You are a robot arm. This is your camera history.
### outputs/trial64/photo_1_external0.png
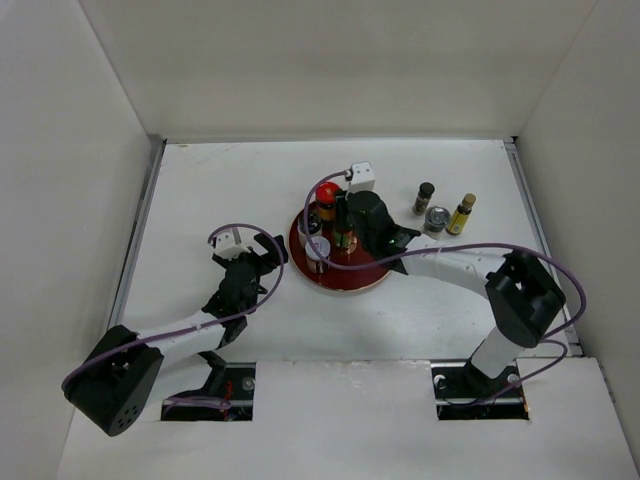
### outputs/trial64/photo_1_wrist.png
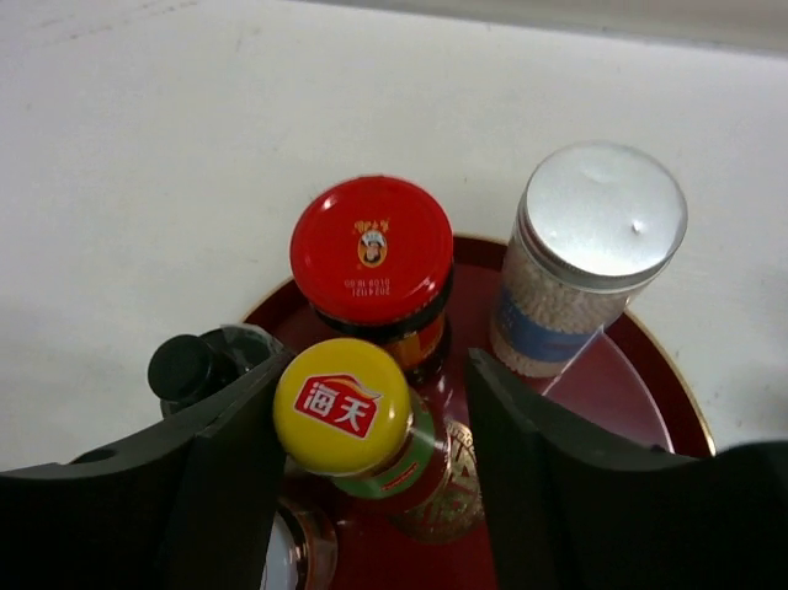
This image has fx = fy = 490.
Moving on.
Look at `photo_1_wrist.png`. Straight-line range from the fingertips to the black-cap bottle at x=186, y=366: 7.2 centimeters.
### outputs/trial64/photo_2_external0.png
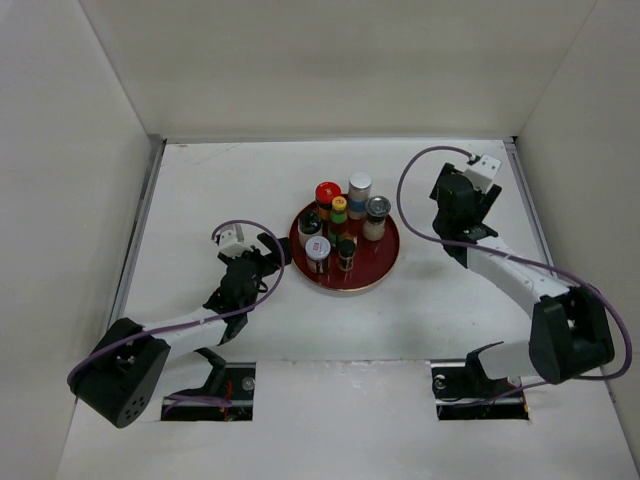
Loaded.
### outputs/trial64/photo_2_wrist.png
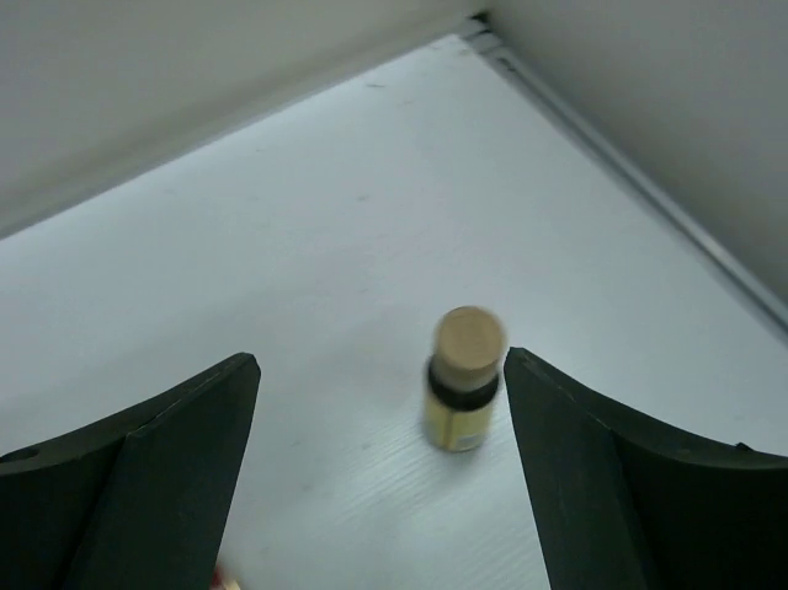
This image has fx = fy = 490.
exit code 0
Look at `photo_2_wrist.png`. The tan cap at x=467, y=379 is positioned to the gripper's right.
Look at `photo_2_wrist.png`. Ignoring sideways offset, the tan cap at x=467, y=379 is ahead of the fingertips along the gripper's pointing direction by 2.1 centimeters.
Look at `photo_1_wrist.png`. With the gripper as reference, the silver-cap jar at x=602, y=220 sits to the right.
